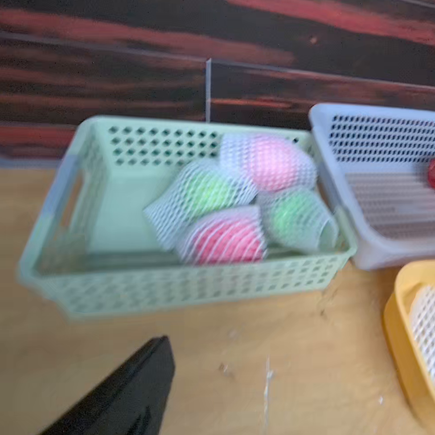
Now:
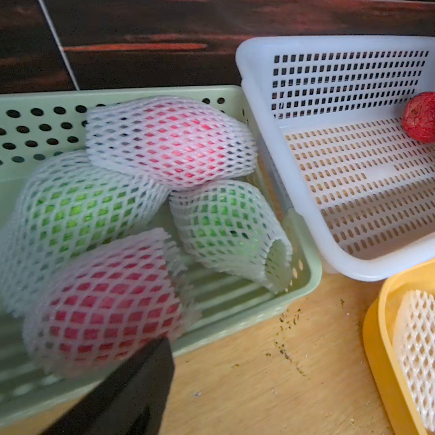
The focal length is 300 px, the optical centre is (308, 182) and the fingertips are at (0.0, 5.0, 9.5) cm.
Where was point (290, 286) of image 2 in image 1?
[335, 250]
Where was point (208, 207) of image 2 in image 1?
[284, 200]
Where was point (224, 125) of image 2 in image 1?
[298, 153]
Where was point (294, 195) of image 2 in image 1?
[343, 202]
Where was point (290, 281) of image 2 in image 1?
[335, 247]
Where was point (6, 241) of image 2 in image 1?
[164, 204]
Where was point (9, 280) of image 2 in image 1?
[163, 226]
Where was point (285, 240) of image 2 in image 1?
[334, 223]
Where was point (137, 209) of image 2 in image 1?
[240, 196]
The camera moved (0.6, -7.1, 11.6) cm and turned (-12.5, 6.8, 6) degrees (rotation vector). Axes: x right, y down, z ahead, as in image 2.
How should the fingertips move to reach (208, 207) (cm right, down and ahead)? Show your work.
Same point in image 1: (284, 200)
Lens distortion: small
With the camera's turn undone = (284, 200) rotated by (12.5, -6.8, -6) degrees = (246, 138)
Shift in y = 138 - 207 = -69 px
Pixels from centre = 138 - 182 = -44 px
Depth = (focal length * move down - pixels from centre * move ahead) / shift = (300 * (-7.1) - (-44) * 11.6) / (-69) = (-2130 - (-510.4)) / (-69) = -1619.6 / (-69) = 23.5 cm
Right of the camera ~ -7.9 cm
Down from the camera ~ 1.8 cm
From the fingertips = (right, down, depth) - fingertips = (-7.9, 1.8, 23.5) - (0.0, 5.0, 9.5) = (-7.9, -3.2, 14.0) cm
Between the fingers? no
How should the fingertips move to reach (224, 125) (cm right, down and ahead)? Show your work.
Same point in image 1: (298, 153)
Lens distortion: small
With the camera's turn undone = (298, 153) rotated by (12.5, -6.8, -6) degrees = (254, 87)
Shift in y = 87 - 125 = -38 px
Pixels from centre = 87 - 182 = -95 px
Depth = (focal length * move down - pixels from centre * move ahead) / shift = (300 * (-7.1) - (-95) * 11.6) / (-38) = (-2130 - (-1102)) / (-38) = -1028 / (-38) = 27.1 cm
Right of the camera ~ -7.6 cm
Down from the camera ~ -4.9 cm
From the fingertips = (right, down, depth) - fingertips = (-7.6, -4.9, 27.1) - (0.0, 5.0, 9.5) = (-7.6, -9.9, 17.6) cm
Between the fingers? no
